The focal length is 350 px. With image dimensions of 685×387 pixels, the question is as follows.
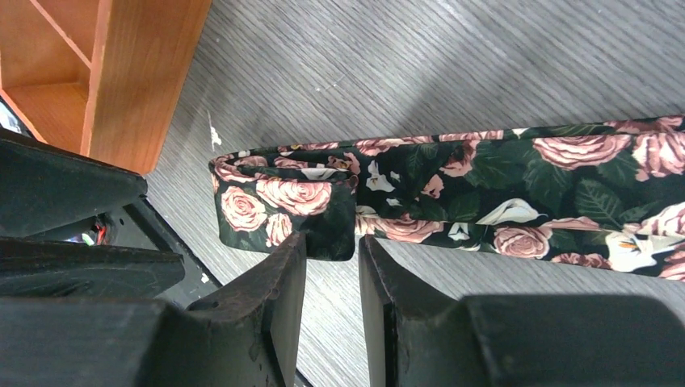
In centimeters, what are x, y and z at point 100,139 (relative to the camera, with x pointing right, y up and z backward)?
(-12.8, 3.1, -18.7)

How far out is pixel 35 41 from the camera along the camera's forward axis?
0.210 m

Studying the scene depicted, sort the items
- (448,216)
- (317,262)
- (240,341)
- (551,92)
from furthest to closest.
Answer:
(317,262) > (448,216) > (551,92) > (240,341)

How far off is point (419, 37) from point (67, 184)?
16.4cm

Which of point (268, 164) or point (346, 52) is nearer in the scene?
point (346, 52)

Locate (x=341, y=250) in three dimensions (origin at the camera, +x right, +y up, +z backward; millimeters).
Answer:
(1, -22, -144)

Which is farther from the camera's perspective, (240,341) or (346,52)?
(346,52)

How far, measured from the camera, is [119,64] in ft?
0.525

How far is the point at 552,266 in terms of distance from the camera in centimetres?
13.3

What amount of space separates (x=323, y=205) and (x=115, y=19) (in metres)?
0.115

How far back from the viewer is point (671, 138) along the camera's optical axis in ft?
0.309

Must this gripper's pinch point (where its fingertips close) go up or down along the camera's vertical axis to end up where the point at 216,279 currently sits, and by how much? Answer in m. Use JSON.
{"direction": "down", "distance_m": 0.043}

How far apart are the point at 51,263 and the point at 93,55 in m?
0.099

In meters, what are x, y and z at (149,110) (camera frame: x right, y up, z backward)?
(-0.107, 0.050, -0.197)

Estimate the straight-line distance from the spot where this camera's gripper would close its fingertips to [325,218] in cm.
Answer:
1.3

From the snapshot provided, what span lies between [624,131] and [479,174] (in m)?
0.042

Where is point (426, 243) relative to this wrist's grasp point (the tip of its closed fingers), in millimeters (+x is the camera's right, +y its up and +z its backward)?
(41, -1, -1)

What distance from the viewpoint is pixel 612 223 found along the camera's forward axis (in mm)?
108

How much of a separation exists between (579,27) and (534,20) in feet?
0.042

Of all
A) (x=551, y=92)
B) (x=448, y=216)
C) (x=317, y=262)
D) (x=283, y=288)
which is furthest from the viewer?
(x=317, y=262)

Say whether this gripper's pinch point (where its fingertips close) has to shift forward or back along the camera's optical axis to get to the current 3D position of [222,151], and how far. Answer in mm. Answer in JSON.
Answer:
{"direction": "forward", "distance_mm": 56}

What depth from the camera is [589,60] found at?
0.106 meters

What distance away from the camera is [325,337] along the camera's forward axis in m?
0.217

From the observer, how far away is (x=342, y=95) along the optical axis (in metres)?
0.153

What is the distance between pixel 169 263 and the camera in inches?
5.46

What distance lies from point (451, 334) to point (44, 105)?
287mm
